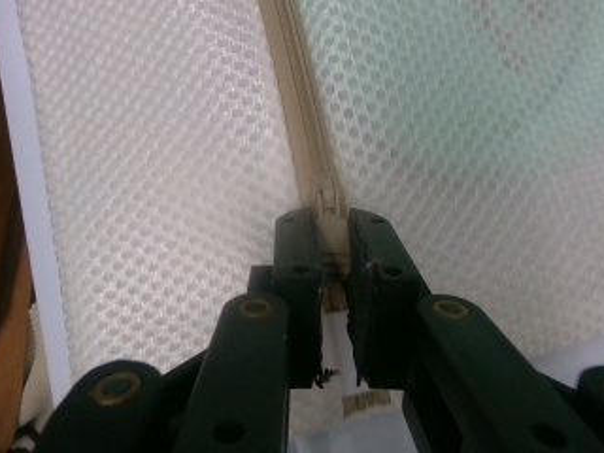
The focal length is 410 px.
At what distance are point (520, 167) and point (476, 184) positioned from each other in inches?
0.61

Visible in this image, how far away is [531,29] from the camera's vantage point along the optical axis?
0.140 meters

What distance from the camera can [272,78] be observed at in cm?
13.5

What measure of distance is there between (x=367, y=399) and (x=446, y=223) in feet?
0.200

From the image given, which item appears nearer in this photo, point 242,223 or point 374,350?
point 374,350

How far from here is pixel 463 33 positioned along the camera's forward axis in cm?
13.9

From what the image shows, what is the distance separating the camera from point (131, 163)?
13.3 cm

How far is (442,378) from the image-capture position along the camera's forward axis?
2.42 inches

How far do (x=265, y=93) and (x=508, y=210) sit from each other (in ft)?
0.287

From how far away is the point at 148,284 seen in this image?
12.8 cm

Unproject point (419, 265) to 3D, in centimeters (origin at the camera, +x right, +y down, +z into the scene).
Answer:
(3.7, 1.2, 13.1)

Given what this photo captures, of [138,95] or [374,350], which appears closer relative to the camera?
[374,350]

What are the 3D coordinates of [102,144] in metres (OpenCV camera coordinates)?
(-0.066, -0.027, 0.133)

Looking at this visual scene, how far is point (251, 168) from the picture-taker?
132 millimetres

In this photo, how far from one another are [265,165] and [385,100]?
45 millimetres

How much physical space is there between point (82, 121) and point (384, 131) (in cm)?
10.0

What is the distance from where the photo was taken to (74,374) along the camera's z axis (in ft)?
0.414

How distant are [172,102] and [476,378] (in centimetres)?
12.0

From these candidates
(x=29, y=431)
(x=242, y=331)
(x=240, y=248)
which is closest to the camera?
(x=242, y=331)

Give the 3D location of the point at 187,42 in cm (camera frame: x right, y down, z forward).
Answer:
(-3.9, -6.2, 13.7)

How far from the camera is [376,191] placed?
13.3 centimetres

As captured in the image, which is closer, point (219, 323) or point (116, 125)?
point (219, 323)

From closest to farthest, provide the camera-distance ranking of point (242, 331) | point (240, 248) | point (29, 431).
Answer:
point (242, 331)
point (240, 248)
point (29, 431)
